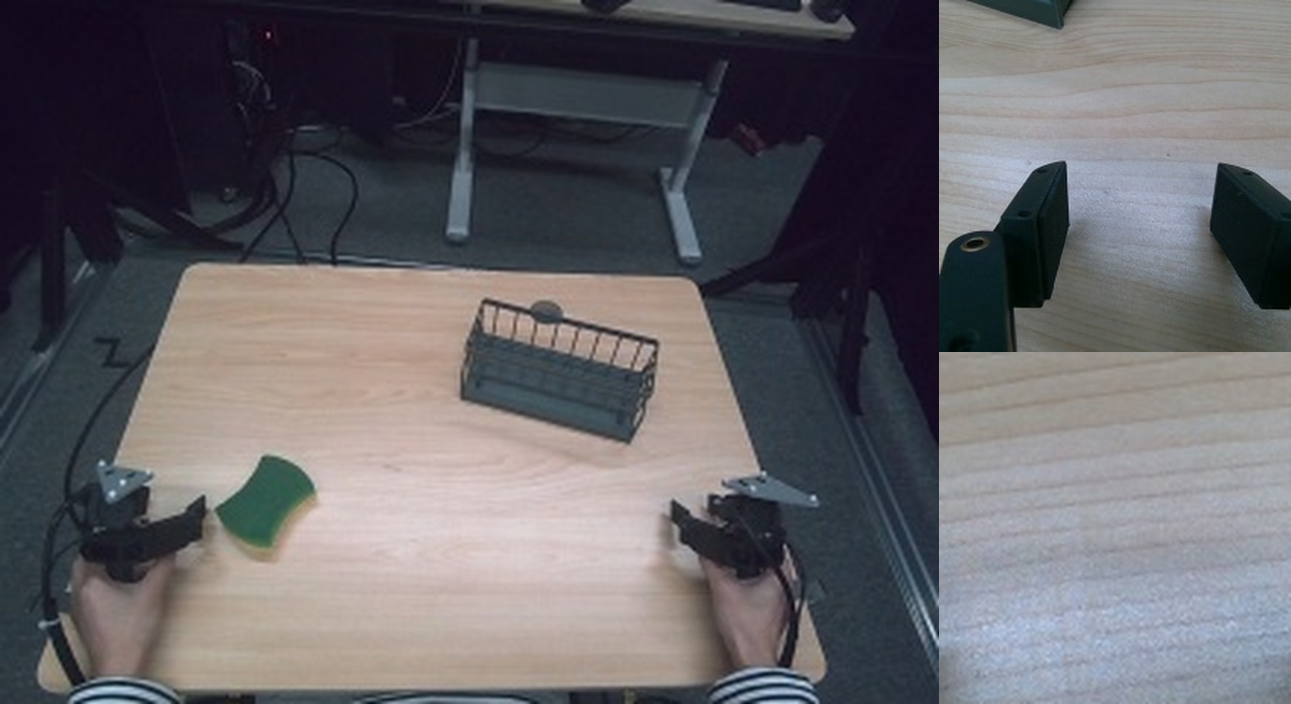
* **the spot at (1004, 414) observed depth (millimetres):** 137
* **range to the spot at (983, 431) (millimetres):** 134
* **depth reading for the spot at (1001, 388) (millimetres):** 141
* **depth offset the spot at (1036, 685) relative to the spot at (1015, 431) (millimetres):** -29
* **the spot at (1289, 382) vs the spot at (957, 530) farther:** spot at (1289, 382)
